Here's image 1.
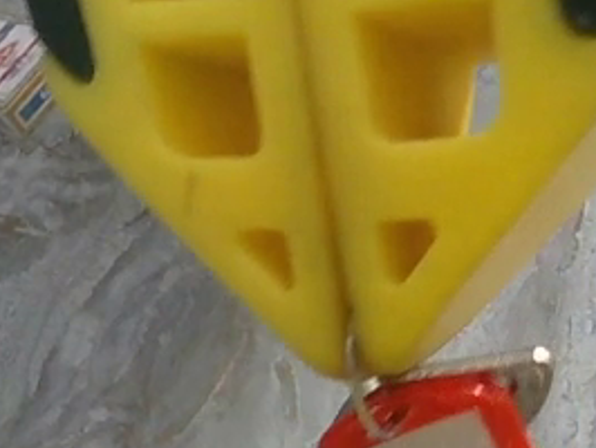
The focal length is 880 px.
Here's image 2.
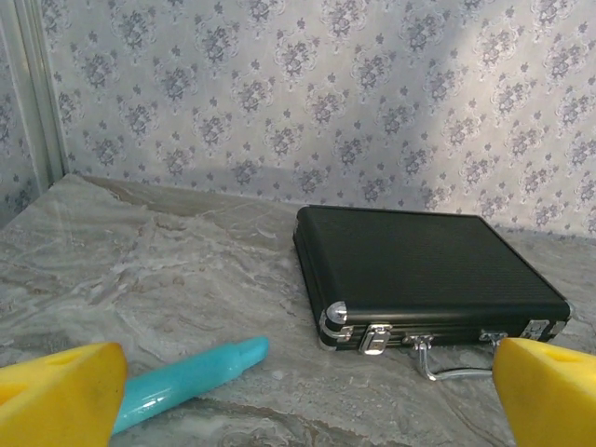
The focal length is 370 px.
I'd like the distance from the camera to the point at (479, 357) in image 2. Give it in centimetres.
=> 41.2
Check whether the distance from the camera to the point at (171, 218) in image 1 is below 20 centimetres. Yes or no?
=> yes
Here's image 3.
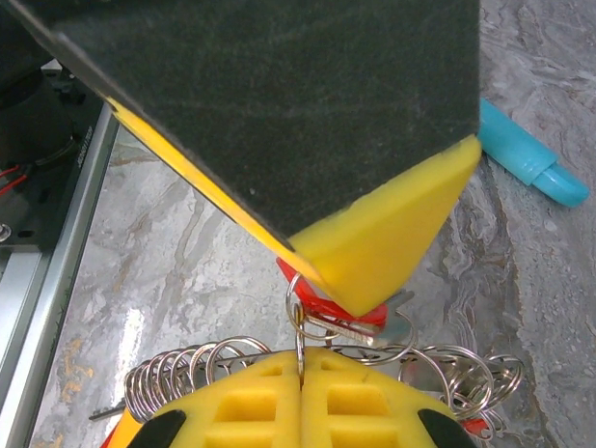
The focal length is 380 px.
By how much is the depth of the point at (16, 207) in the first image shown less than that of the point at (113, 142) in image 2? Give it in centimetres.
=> 20.2
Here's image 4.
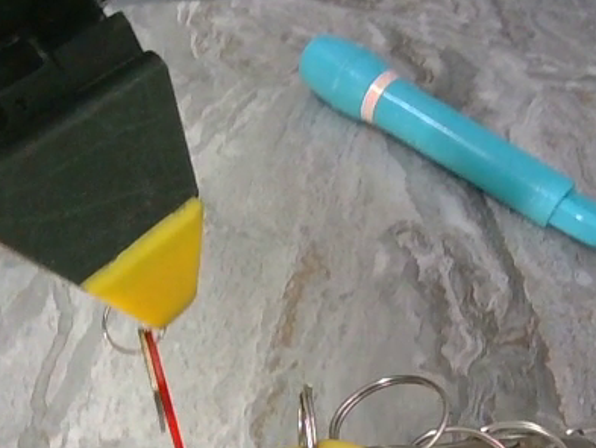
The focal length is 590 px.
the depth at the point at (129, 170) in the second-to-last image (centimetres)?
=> 31.6
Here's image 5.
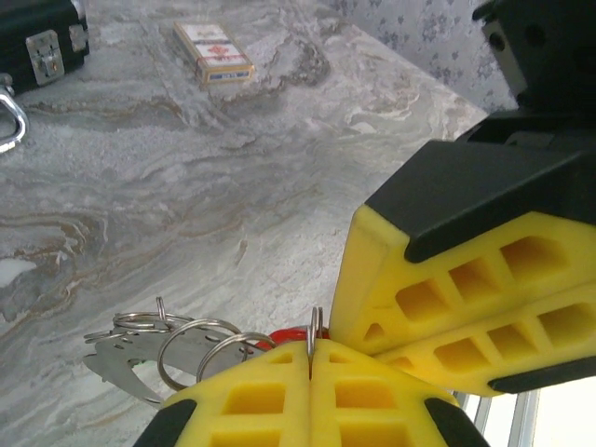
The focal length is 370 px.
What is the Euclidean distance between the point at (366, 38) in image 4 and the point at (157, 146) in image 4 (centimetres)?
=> 40.2
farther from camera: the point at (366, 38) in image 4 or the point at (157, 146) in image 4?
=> point at (366, 38) in image 4
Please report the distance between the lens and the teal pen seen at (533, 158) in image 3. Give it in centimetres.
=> 30.4
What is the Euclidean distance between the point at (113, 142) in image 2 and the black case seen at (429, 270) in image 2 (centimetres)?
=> 52.8
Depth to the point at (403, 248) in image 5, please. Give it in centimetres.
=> 7.3
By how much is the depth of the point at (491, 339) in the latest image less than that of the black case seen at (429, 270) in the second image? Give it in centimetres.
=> 34.2
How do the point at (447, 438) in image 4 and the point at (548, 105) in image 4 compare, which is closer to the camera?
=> point at (447, 438) in image 4
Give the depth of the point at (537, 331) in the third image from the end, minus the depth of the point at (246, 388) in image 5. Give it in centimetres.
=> 18.4
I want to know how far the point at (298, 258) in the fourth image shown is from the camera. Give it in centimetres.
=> 33.5
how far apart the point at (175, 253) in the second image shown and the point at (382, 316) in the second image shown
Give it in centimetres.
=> 27.6
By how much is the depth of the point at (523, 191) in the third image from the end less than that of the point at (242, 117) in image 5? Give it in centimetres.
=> 5.9
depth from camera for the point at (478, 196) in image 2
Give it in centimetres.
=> 67.4
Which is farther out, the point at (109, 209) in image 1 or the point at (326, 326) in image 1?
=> point at (109, 209) in image 1
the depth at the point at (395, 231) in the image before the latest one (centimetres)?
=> 35.3
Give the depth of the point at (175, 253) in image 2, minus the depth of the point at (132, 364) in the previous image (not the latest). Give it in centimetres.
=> 19.0
